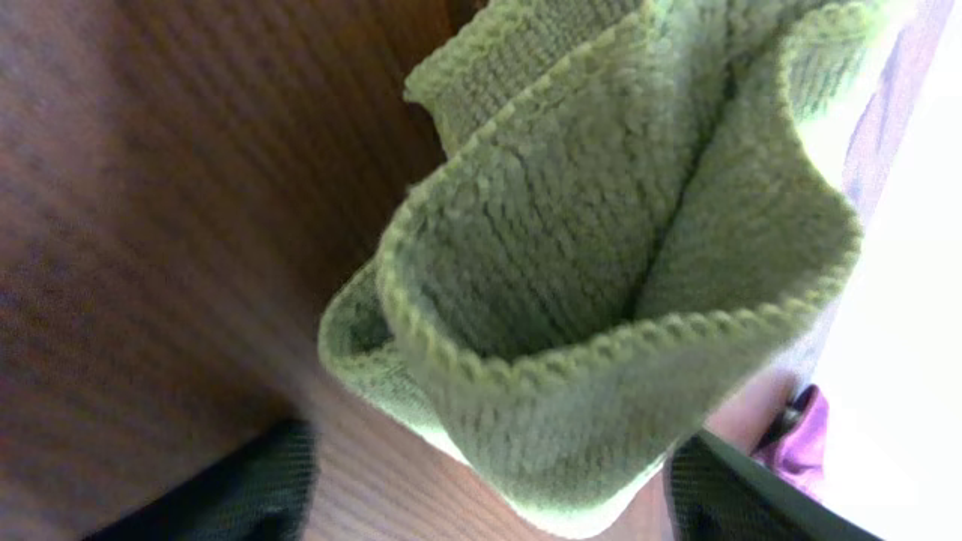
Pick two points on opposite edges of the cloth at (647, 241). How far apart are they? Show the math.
Real size: about 4.7 cm
Edge pixels: (441, 168), (823, 304)
Size in the image = sqrt((823 - 441)^2 + (304 - 168)^2) = 405 px
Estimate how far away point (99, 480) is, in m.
0.076
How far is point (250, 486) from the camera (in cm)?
7.5
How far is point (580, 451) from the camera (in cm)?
7.1
